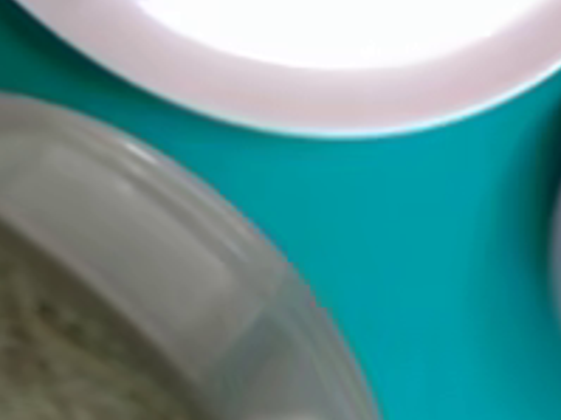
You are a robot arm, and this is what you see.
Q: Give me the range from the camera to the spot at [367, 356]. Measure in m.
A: 0.232 metres
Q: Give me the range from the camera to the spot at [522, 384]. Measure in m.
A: 0.243 metres
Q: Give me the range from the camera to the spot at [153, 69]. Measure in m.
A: 0.194 metres
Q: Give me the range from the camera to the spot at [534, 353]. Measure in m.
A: 0.242 metres
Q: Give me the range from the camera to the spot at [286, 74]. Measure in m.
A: 0.208 metres
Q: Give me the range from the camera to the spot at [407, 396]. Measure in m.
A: 0.236 metres
